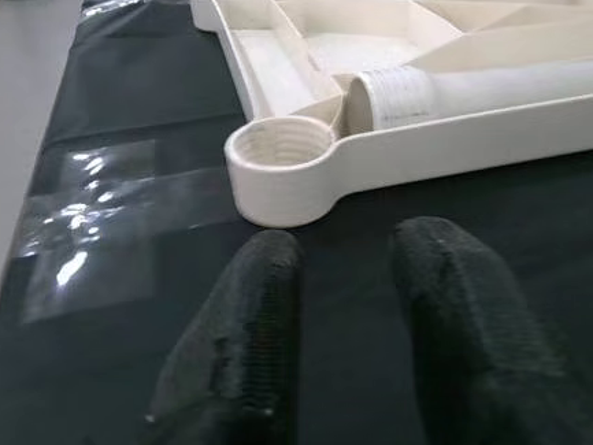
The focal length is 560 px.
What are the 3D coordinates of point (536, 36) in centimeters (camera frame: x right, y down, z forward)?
(16.7, -12.9, 37.9)

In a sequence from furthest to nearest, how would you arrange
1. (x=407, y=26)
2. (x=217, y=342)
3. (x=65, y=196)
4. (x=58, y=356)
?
(x=407, y=26) > (x=65, y=196) > (x=58, y=356) > (x=217, y=342)

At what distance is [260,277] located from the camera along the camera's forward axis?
80mm

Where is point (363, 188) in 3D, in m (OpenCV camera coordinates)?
(0.036, -0.018, 0.297)

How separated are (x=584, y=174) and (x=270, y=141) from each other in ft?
0.572

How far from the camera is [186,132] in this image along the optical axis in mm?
384

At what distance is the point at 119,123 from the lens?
0.400m

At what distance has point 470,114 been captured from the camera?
0.277 m

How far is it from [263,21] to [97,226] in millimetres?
295

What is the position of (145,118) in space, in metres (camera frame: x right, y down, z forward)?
(-0.108, -0.075, 0.406)

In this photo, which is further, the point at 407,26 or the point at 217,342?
the point at 407,26

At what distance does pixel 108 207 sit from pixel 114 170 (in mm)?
41

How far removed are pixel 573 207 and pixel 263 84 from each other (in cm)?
23.3

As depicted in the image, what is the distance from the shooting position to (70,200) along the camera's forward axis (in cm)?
32.3

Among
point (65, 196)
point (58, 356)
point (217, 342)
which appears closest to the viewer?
point (217, 342)

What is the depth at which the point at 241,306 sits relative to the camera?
0.074m

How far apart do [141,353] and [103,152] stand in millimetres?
181

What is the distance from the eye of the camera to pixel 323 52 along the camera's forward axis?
1.514 feet

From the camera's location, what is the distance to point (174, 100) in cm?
42.7

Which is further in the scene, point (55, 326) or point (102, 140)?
point (102, 140)

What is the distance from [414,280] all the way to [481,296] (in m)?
0.012

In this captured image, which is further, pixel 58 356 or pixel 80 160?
pixel 80 160

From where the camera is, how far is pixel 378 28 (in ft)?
1.586
